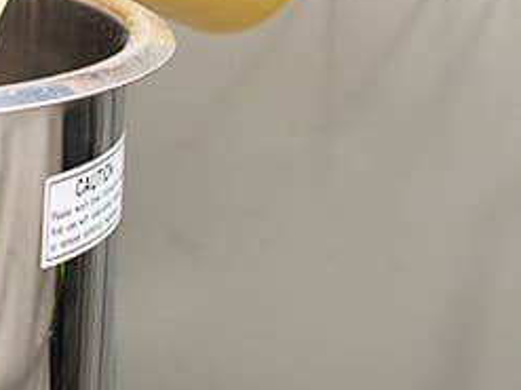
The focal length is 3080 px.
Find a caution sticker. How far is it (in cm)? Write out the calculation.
Location: (81, 207)
Endpoints: (45, 266), (123, 135)
Size in the image = √((123 - 45)² + (266 - 135)²) = 152 px
Real size ≈ 5.9 cm
Distance from the camera = focal length × real size / size in the image = 3080 × 5.9 / 152 = 119.6 cm
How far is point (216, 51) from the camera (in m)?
1.93
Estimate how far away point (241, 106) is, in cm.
194.0
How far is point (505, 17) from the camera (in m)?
1.90
